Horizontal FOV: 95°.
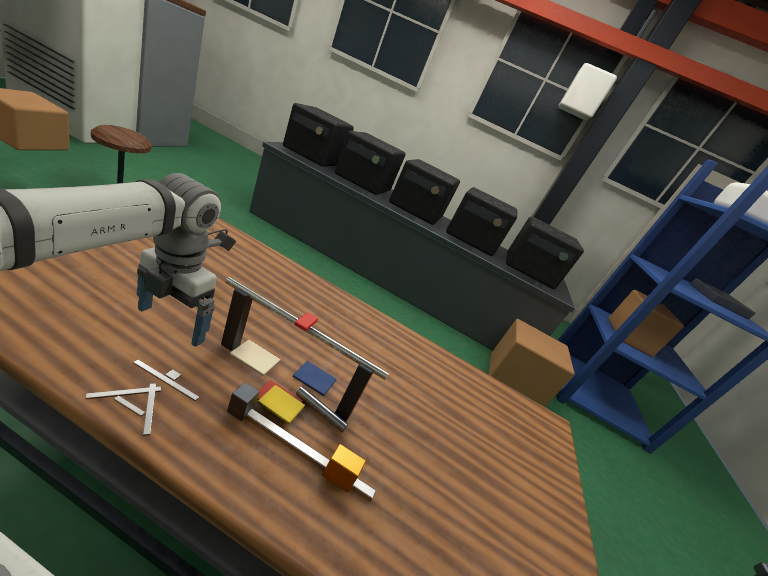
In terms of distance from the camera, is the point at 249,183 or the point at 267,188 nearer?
the point at 267,188

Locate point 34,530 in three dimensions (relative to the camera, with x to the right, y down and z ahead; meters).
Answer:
(-1.176, 0.816, 1.193)

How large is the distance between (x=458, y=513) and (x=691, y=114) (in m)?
4.828

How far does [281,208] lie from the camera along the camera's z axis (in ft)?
12.021

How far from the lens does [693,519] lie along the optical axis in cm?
256.9

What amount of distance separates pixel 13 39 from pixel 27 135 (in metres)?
2.176

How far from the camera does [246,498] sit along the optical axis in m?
0.788

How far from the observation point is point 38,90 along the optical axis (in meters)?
3.554

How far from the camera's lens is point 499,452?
1.213 meters

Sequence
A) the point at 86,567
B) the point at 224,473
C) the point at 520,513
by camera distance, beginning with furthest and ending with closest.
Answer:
the point at 86,567
the point at 520,513
the point at 224,473

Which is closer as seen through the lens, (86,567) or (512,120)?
(86,567)

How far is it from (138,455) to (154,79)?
4.493 meters

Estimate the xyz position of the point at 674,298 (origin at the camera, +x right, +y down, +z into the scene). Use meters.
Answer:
(2.735, 0.099, 3.339)

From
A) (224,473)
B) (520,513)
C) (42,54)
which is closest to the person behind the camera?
(224,473)

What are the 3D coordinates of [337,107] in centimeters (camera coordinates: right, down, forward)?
(-66.2, -257.1, 505.3)

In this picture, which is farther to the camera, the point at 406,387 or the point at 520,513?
the point at 406,387

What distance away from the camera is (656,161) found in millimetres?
4003

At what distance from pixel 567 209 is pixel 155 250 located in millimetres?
4907

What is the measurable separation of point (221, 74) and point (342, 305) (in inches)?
222.39

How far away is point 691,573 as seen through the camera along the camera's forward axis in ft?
7.063

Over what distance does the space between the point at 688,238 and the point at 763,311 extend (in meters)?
1.849

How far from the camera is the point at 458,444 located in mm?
1169

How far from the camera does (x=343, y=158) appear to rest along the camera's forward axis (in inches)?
133.71
